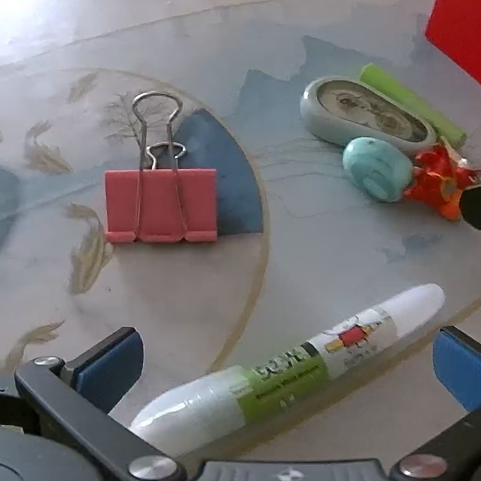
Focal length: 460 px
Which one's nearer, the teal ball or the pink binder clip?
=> the pink binder clip
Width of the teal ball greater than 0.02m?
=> yes
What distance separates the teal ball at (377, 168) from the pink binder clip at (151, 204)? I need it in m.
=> 0.109m
